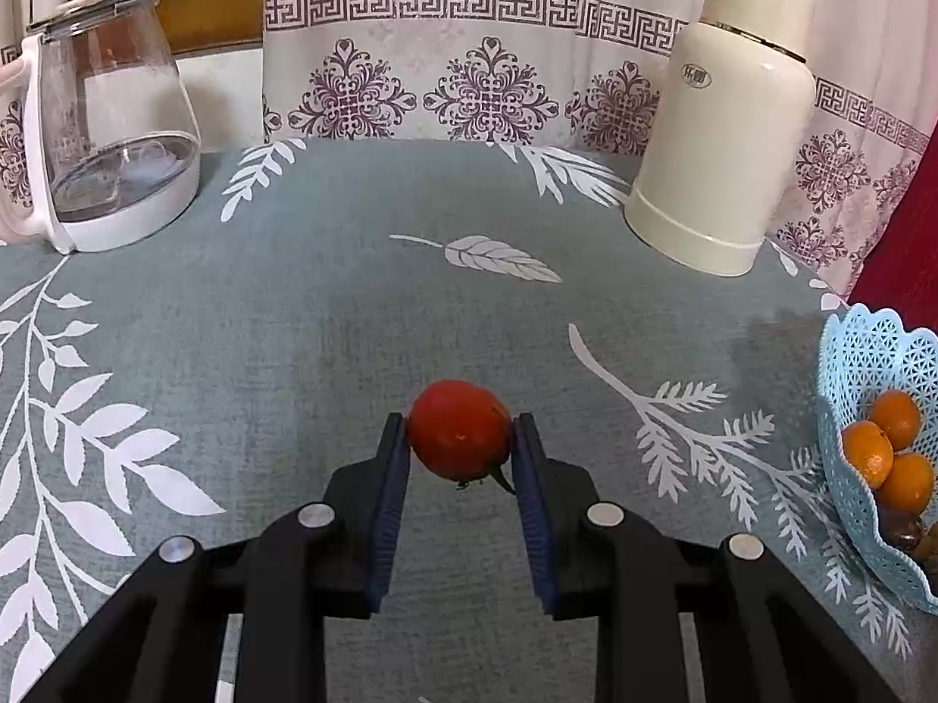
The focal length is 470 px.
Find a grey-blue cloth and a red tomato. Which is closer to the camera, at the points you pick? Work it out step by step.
Grey-blue cloth: at (80, 409), depth ≈ 17.1 cm
Red tomato: at (459, 429), depth ≈ 11.3 cm
Comparison: 11.3 < 17.1
Closer to the camera: red tomato
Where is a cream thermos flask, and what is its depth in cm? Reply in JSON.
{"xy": [736, 101], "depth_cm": 25.4}
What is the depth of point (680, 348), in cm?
24.9
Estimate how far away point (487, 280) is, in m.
0.277
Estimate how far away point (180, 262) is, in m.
0.269
